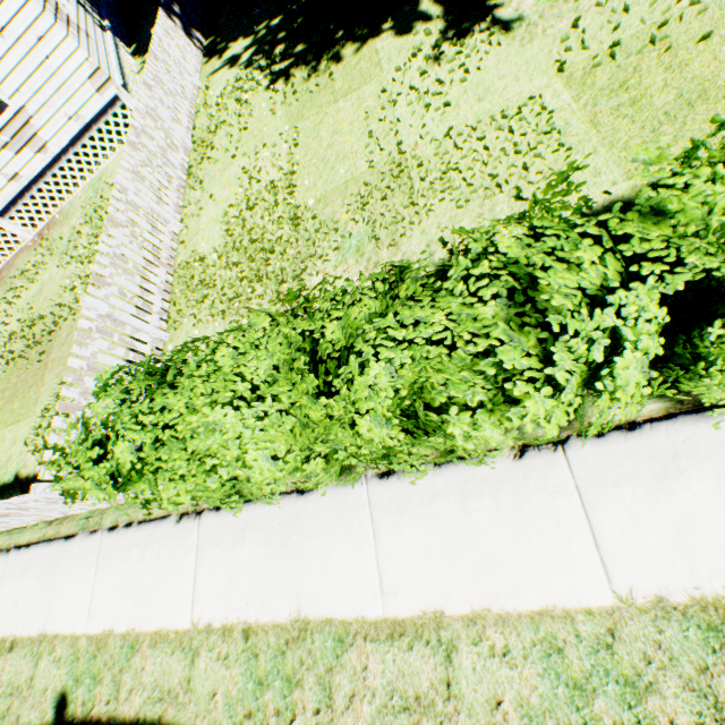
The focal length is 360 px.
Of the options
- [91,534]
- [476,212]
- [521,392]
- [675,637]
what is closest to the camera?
[521,392]

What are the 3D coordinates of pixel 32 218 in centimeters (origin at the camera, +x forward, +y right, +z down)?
(1140, -1038, -454)

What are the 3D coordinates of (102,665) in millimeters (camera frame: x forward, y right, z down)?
(4168, -2989, 3484)

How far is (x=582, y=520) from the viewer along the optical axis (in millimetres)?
2762

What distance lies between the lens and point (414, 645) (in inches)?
116

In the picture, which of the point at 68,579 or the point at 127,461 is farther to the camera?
the point at 68,579

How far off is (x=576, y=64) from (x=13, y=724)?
34.8 feet

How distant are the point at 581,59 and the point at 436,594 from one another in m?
6.14

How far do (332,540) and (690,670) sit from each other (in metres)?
2.67

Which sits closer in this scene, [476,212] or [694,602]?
[694,602]

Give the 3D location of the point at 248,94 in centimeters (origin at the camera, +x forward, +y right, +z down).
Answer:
(796, -250, -588)

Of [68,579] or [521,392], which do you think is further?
[68,579]

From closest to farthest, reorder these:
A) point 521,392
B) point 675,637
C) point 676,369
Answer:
point 521,392, point 676,369, point 675,637

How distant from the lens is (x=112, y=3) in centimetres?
1653

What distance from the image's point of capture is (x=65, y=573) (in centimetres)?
498

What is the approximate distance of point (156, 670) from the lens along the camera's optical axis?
12.6 feet

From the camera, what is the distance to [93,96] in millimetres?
9016

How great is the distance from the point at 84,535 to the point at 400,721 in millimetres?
4785

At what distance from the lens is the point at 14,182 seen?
960 centimetres

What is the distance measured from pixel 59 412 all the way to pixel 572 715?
8.26 m

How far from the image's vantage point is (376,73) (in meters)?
6.17

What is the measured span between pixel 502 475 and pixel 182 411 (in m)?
2.66

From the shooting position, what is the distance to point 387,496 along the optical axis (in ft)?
11.3
